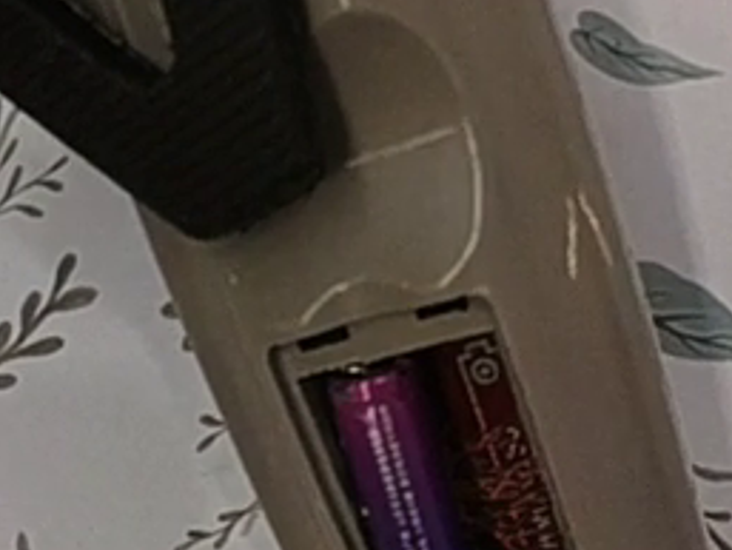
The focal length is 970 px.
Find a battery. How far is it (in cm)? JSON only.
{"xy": [388, 423], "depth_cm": 9.7}
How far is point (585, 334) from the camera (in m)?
0.092
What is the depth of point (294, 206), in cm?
9.3
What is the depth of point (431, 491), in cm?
9.8
